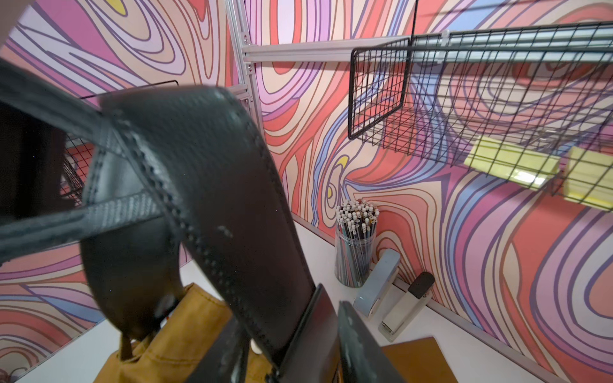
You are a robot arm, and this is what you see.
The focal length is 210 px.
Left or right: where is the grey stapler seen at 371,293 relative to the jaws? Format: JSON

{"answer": "right"}

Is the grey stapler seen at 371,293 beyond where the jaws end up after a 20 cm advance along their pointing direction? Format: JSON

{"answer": true}

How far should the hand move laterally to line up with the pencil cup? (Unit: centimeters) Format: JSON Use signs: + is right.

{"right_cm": 12.1}

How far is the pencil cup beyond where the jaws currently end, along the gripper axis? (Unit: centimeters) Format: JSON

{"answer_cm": 29.2}

